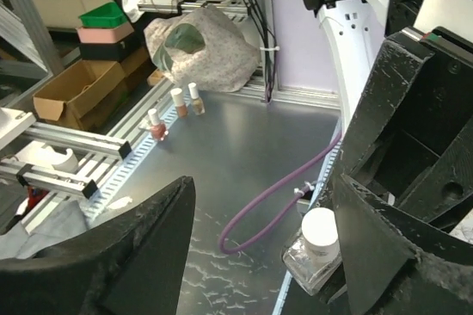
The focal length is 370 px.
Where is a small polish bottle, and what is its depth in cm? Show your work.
Location: (176, 93)
Edges: (175, 88), (184, 116)
Apparent size = √((184 - 175)² + (116 - 88)²) = 29 px
Actual size ≈ 6.5 cm
Distance = focal length × actual size / apparent size = 370 × 6.5 / 29 = 82.9 cm
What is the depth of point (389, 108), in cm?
16.8
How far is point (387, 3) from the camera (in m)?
0.319
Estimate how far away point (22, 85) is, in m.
2.254
